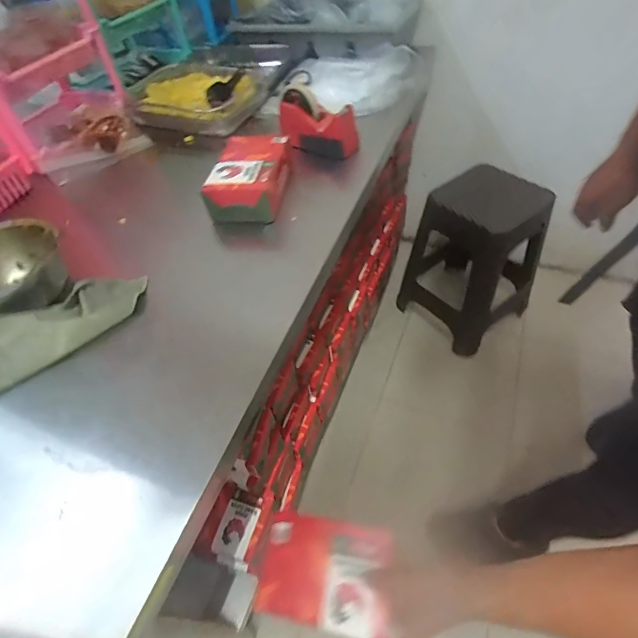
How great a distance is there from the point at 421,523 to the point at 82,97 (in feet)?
4.490

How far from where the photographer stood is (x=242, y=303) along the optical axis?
0.950 m

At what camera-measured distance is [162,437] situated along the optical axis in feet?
3.181

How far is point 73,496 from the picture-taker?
0.849 meters

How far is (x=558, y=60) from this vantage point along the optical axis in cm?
111.7

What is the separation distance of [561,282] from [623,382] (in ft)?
1.206

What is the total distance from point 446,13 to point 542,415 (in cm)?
121.7

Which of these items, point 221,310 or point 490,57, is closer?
point 221,310

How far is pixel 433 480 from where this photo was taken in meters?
1.098

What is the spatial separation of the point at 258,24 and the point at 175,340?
0.863 m

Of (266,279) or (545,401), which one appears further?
(545,401)

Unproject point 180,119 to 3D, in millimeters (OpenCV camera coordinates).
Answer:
(-300, -434, 835)

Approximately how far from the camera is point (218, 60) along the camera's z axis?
1095 mm

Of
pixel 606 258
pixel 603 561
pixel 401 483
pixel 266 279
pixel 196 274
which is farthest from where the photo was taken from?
pixel 401 483

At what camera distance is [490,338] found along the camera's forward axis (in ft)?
4.419

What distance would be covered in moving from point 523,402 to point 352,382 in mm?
537

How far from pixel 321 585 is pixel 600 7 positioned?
151.0 centimetres

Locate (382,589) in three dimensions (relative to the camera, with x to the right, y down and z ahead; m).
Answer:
(0.082, 0.349, 0.495)

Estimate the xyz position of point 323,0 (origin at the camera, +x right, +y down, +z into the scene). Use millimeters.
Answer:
(13, -886, 1069)

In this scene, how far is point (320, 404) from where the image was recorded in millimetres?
958

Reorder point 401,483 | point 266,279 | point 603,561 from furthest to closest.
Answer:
point 401,483 > point 266,279 > point 603,561

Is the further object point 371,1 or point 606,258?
point 371,1

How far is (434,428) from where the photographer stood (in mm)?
1198
